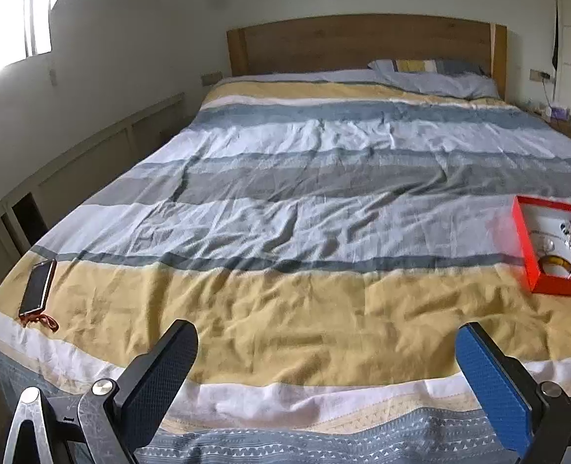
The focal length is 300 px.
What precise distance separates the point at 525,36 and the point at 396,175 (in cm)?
192.5

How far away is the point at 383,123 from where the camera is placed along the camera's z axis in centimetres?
97.0

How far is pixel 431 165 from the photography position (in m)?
0.641

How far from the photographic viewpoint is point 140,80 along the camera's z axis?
1575 millimetres

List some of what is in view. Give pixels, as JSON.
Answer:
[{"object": "phone", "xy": [38, 280]}]

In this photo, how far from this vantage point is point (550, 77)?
131.5cm

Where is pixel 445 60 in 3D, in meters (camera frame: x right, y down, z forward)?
(0.953, -1.079, 1.468)

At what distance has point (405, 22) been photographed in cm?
143.6

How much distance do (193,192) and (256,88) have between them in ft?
3.486

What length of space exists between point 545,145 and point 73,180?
1965 mm

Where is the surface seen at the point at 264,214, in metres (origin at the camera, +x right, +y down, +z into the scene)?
(-0.039, -0.032, 0.545)

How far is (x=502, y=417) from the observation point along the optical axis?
0.187 feet

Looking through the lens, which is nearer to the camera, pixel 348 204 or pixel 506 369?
pixel 506 369

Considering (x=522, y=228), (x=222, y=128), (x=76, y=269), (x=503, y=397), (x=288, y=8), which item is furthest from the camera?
(x=288, y=8)

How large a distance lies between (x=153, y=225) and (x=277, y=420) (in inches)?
17.10

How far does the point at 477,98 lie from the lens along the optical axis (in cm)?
128.4

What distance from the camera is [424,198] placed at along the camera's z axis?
0.518 m

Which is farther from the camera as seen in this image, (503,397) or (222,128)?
(222,128)
